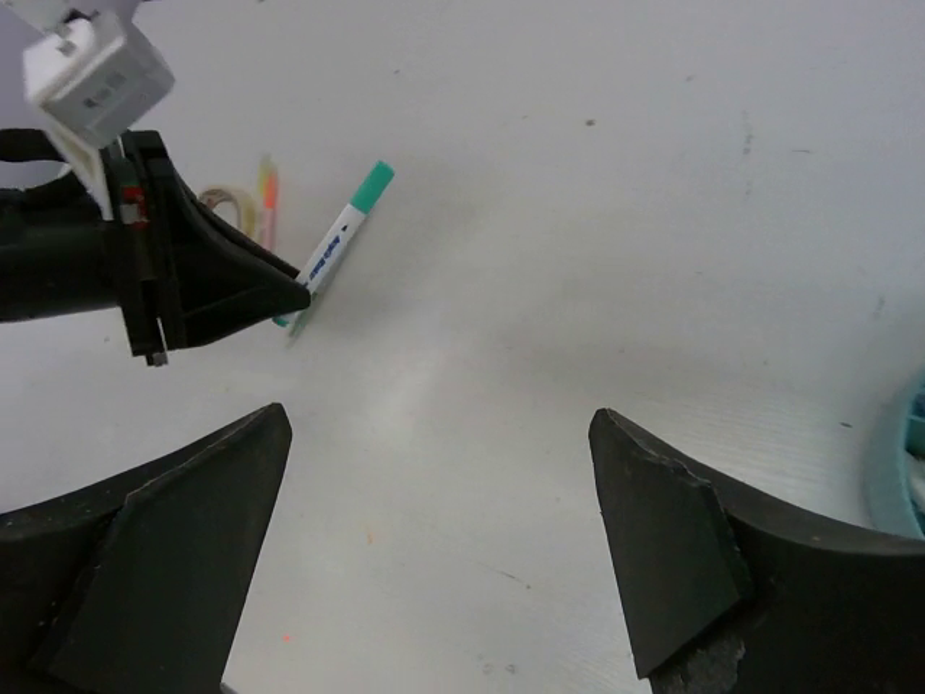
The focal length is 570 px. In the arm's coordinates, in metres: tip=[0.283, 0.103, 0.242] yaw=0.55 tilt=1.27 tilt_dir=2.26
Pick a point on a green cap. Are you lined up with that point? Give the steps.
Green cap: pixel (380, 177)
Where the gripper would land if lowered straight down: (608, 501)
Gap right in the picture: about -0.094 m
Gap up in the picture: about 0.178 m
Picture right, in the arm's axes = (cos(yaw), sin(yaw)) = (cos(0.55), sin(0.55)) = (0.853, 0.523)
Picture up, in the arm's axes = (-sin(yaw), cos(yaw)) = (-0.523, 0.853)
Move = gap right * picture right + gap up * picture up = -0.094 * (0.853, 0.523) + 0.178 * (-0.523, 0.853) = (-0.173, 0.103) m
Target = tip + move = (0.283, 0.103) + (-0.173, 0.103) = (0.110, 0.206) m
Distance to move = sqrt((-0.173)^2 + 0.103^2) = 0.201 m
Lined up (within 0.02 m)? 0.201 >= 0.02, so no
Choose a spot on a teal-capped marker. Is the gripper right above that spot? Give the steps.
Teal-capped marker: pixel (336, 242)
Where the gripper would land if lowered straight down: (608, 501)
Gap right in the picture: about -0.141 m
Gap up in the picture: about 0.159 m
Picture right, in the arm's axes = (cos(yaw), sin(yaw)) = (cos(0.55), sin(0.55)) = (0.853, 0.523)
Picture up, in the arm's axes = (-sin(yaw), cos(yaw)) = (-0.523, 0.853)
Move = gap right * picture right + gap up * picture up = -0.141 * (0.853, 0.523) + 0.159 * (-0.523, 0.853) = (-0.203, 0.062) m
Target = tip + move = (0.283, 0.103) + (-0.203, 0.062) = (0.080, 0.165) m
Distance to move = sqrt((-0.203)^2 + 0.062^2) = 0.212 m
Lined up (within 0.02 m)? 0.212 >= 0.02, so no
